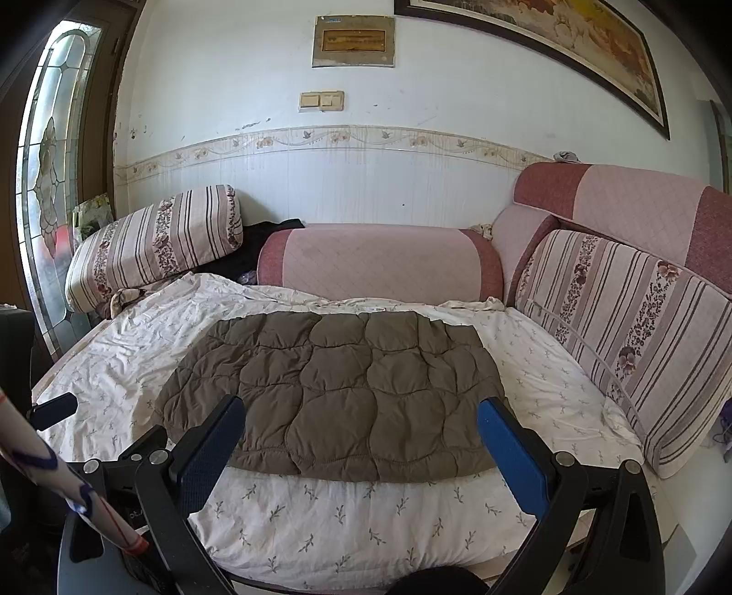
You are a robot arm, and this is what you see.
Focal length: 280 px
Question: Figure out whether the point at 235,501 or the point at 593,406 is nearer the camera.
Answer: point at 235,501

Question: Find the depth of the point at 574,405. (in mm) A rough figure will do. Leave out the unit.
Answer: 428

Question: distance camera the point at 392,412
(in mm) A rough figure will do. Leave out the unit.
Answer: 349

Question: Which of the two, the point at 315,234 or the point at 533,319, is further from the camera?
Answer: point at 315,234

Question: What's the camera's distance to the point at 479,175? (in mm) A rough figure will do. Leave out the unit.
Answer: 968

